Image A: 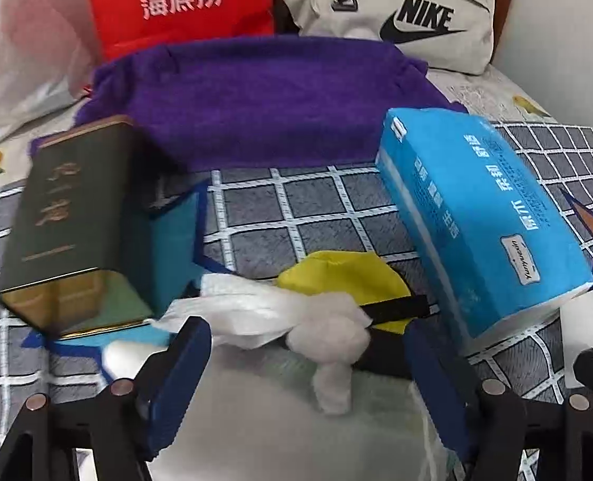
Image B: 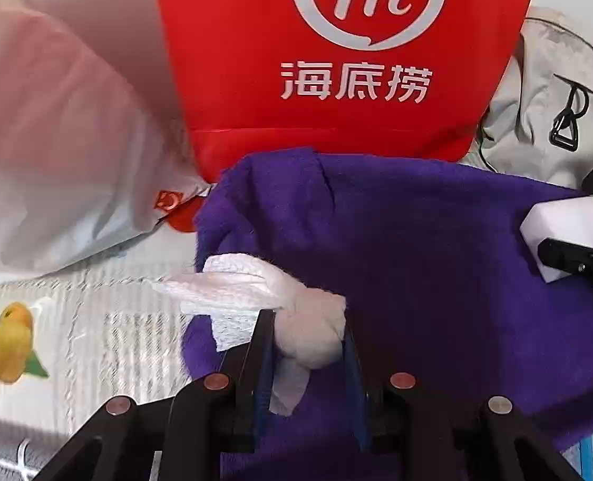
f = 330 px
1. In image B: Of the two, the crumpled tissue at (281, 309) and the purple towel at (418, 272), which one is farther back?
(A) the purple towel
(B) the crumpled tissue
A
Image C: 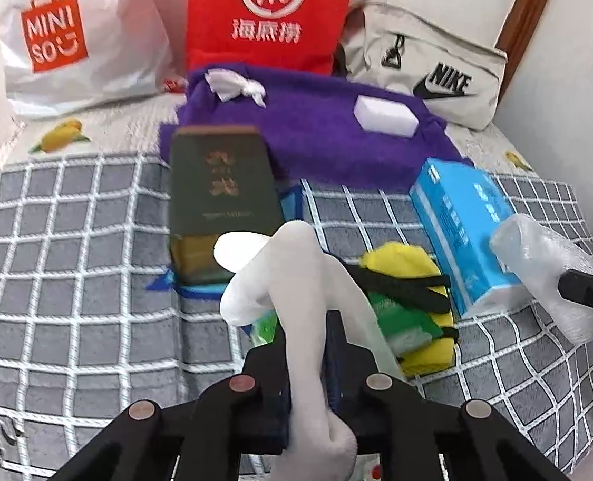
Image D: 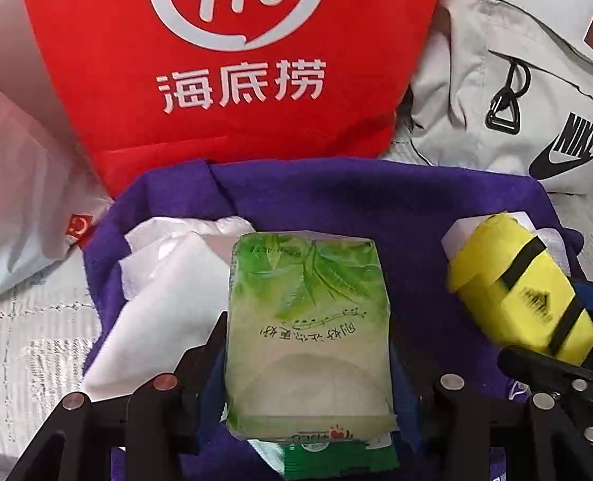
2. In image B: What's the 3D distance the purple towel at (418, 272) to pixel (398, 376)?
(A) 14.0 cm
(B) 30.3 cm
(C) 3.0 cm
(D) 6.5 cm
A
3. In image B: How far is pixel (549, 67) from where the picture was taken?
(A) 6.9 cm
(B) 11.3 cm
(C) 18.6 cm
C
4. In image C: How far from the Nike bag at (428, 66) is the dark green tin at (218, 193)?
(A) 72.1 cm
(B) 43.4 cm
B
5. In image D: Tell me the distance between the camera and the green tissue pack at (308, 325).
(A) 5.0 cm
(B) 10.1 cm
B
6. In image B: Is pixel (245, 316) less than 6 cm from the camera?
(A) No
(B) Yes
A
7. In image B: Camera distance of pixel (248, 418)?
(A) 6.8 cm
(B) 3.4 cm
A
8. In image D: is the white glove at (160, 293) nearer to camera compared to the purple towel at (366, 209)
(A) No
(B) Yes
B
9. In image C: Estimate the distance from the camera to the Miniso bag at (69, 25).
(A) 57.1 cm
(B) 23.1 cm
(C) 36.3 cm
B
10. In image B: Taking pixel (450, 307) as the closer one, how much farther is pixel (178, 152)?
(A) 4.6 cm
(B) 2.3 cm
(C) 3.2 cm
A
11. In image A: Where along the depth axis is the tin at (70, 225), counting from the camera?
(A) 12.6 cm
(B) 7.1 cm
A
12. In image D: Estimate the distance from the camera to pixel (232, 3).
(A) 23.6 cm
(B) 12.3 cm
B
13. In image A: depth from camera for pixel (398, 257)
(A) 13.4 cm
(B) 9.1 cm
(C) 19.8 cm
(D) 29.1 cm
C
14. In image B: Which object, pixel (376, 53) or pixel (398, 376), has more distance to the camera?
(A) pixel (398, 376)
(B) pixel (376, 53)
B
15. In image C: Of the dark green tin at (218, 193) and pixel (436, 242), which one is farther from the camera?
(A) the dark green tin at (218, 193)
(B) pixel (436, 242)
B
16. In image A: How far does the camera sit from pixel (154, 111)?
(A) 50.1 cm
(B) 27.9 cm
B
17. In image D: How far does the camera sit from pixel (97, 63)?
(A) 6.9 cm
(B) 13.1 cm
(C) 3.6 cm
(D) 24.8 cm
B
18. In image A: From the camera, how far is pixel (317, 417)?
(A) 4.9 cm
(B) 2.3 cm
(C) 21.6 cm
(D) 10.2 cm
D
